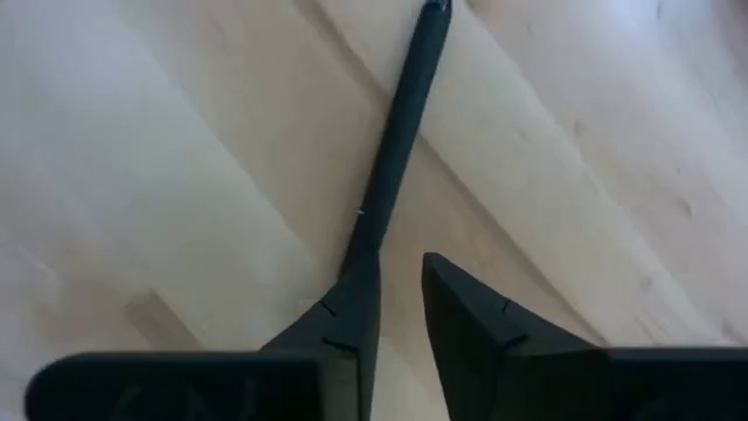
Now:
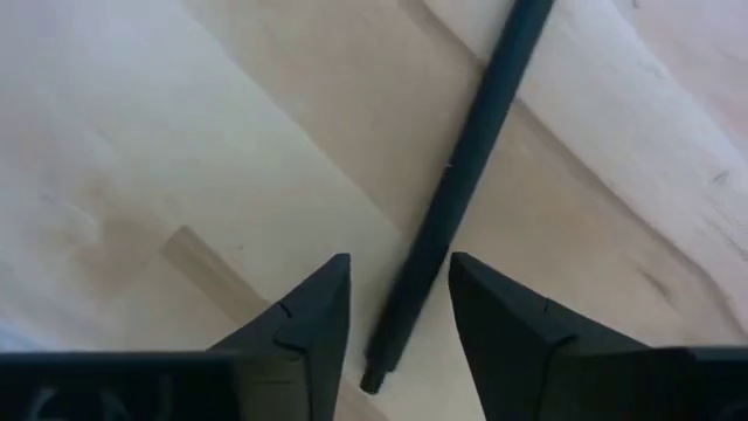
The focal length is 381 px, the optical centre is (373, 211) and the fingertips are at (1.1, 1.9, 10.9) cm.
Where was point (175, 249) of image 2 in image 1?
[134, 312]
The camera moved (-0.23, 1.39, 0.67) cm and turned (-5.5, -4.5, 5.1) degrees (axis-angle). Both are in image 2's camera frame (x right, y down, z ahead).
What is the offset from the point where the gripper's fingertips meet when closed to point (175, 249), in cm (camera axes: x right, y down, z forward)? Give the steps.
Match in image 1: (134, 312)
Lens distortion: small
Without the rotation = (134, 312) rotated by (5.5, 4.5, -5.1) degrees = (186, 288)
Shift in y = 288 - 249 = 39 px
Pixels from centre = 288 - 211 = 77 px
Depth = (focal length * move down - pixels from centre * move ahead) / shift = (381 * 1.39 - 77 * 0.67) / 39 = (529.59 - 51.59) / 39 = 478 / 39 = 12.3 cm
Right of the camera = (x - centre x) * depth / focal length = (175 - 373) * 12.3 / 381 = -6.4 cm
Down from the camera = (y - centre y) * depth / focal length = (249 - 211) * 12.3 / 381 = 1.2 cm
From the fingertips = (right, down, depth) - fingertips = (-6.4, 1.2, 12.3) - (1.1, 1.9, 10.9) = (-7.5, -0.7, 1.4) cm
Would the fingertips close on that exact spot? no
